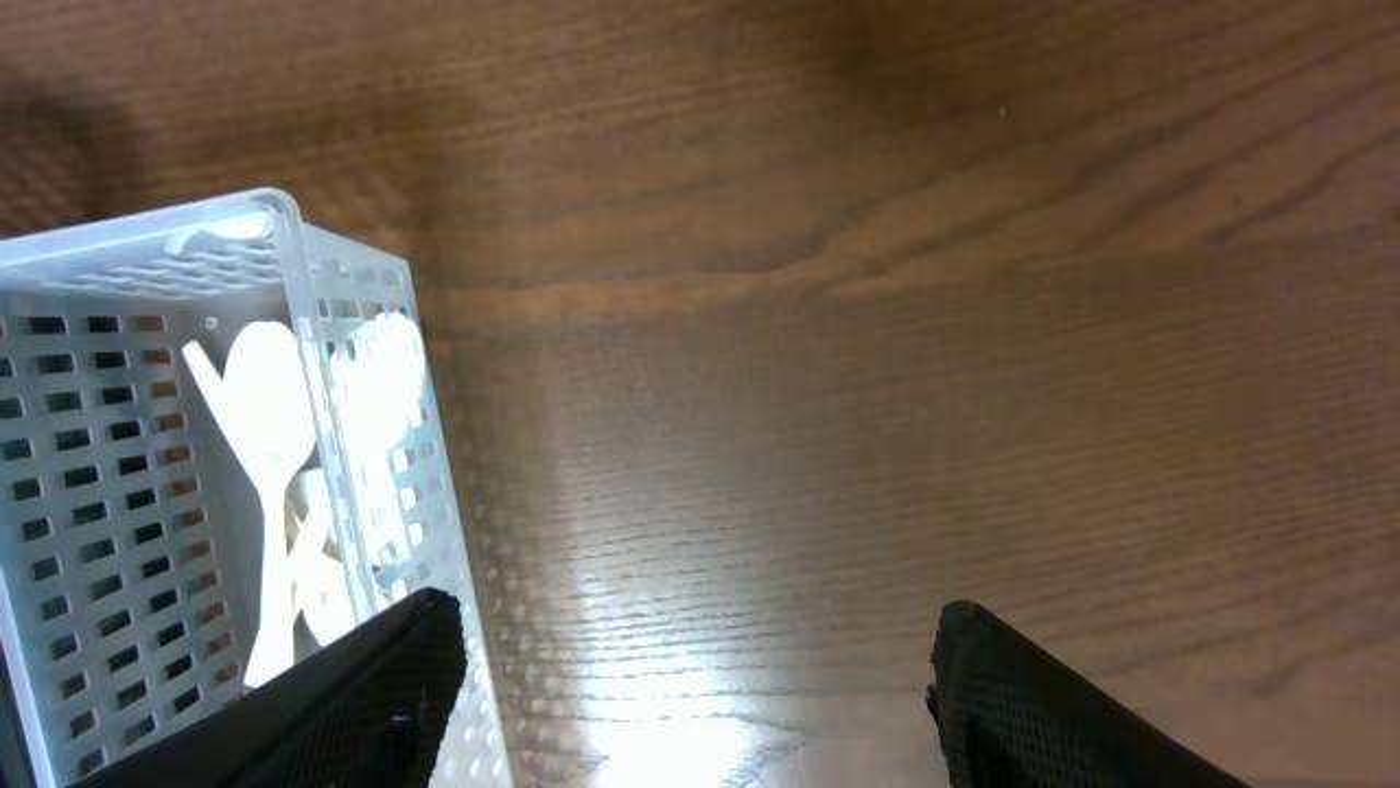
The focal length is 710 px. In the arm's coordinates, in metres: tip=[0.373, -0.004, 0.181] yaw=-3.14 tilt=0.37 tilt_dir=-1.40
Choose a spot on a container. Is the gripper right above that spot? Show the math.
Container: at (127, 502)
Where the gripper would land: (726, 450)
Error right in the image ≈ -0.225 m
Error up in the image ≈ -0.020 m
Image right, in the arm's axes = (cos(yaw), sin(yaw)) = (cos(-3.14), sin(-3.14)) = (-1.000, -0.002)
Image up, in the arm's axes = (-sin(yaw), cos(yaw)) = (0.002, -1.000)
Move = error right × image right + error up × image up = -0.225 × (-1.000, -0.002) + (-0.020) × (0.002, -1.000) = (0.225, 0.020) m
New position = tip + move = (0.373, -0.004) + (0.225, 0.020) = (0.598, 0.016) m
Length of the move = √(0.225² + 0.020²) = 0.226 m
Lined up (within 0.02 m)? 0.226 ≥ 0.02, so no
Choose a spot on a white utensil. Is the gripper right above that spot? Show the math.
White utensil: at (259, 406)
Where the gripper would land: (726, 450)
Error right in the image ≈ -0.183 m
Error up in the image ≈ 0.016 m
Image right, in the arm's axes = (cos(yaw), sin(yaw)) = (cos(-3.14), sin(-3.14)) = (-1.000, -0.002)
Image up, in the arm's axes = (-sin(yaw), cos(yaw)) = (0.002, -1.000)
Move = error right × image right + error up × image up = -0.183 × (-1.000, -0.002) + 0.016 × (0.002, -1.000) = (0.183, -0.016) m
New position = tip + move = (0.373, -0.004) + (0.183, -0.016) = (0.556, -0.020) m
Length of the move = √(0.183² + (-0.016)²) = 0.184 m
Lined up (within 0.02 m)? 0.184 ≥ 0.02, so no
